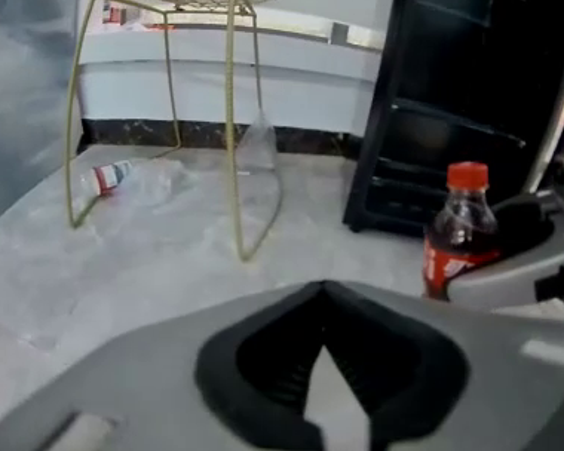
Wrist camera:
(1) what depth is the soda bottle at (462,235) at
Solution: ~12.6 cm.
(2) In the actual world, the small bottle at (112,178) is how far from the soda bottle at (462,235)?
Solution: ~61.4 cm.
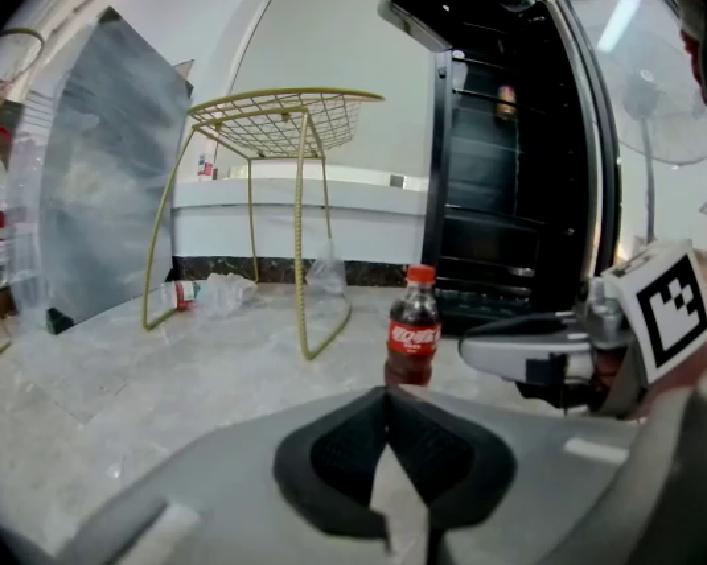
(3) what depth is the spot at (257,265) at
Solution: ~72.0 cm.
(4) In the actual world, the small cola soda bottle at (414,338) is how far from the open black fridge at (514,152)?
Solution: ~68.8 cm.
